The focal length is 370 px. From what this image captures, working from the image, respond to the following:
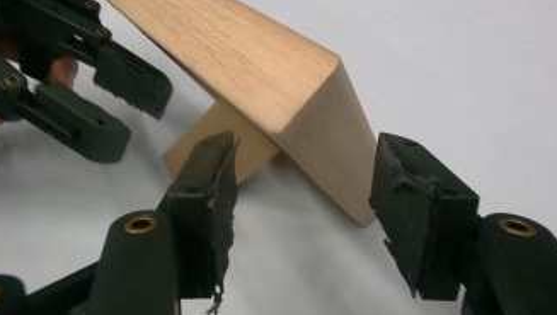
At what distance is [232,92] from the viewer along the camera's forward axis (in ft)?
0.345

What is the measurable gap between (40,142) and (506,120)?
1.038 feet

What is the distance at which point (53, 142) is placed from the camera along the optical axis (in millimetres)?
260

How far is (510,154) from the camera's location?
0.712 ft

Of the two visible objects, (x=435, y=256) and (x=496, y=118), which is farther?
(x=496, y=118)

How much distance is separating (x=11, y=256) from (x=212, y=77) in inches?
7.11

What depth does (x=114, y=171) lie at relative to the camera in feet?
0.780

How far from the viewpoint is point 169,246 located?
0.063m

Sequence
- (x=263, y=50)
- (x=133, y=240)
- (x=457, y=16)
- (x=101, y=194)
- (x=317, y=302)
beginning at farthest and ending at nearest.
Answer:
(x=457, y=16) → (x=101, y=194) → (x=317, y=302) → (x=263, y=50) → (x=133, y=240)

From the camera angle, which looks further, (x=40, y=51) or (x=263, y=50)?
(x=40, y=51)

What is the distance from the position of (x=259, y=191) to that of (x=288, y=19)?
0.609 feet

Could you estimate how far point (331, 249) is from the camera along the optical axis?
7.54 inches

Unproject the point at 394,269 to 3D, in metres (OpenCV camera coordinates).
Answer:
(0.056, 0.054, 0.182)

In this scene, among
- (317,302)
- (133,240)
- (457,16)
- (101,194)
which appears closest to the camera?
(133,240)

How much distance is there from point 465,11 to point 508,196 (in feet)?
0.613

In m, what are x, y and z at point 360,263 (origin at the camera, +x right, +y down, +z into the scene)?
(0.040, 0.052, 0.185)

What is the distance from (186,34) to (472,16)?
277 mm

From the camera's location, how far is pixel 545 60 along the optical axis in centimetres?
26.4

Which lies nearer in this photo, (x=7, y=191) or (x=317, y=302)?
(x=317, y=302)

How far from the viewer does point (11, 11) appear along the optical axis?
16.9 cm

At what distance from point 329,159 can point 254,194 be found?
0.101m

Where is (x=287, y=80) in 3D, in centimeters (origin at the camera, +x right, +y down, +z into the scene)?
(0.2, -2.1, 10.0)

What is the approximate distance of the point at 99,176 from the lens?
9.30 inches
